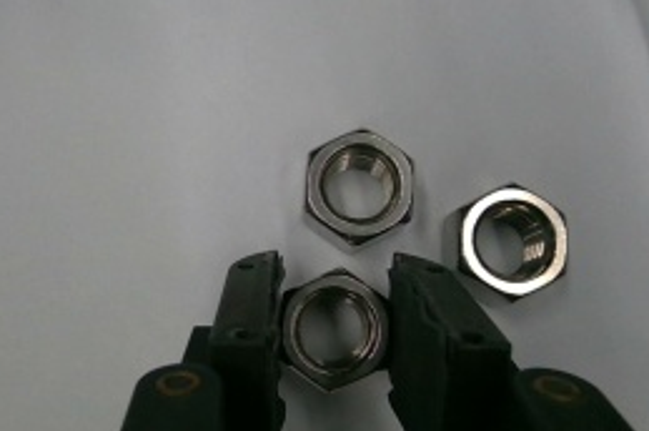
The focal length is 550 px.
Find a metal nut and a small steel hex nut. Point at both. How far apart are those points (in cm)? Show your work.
Metal nut: at (364, 151), depth ≈ 10.9 cm
Small steel hex nut: at (337, 291), depth ≈ 9.4 cm
Difference in the image plane ≈ 2.8 cm
Depth difference = 10.9 − 9.4 = 1.5 cm
Straight-line distance = √(difference in the image plane² + depth difference²) = √(2.8² + 1.5²) = 3.2 cm
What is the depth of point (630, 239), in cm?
11.4
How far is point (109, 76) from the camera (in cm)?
12.1
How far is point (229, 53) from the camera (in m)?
0.121
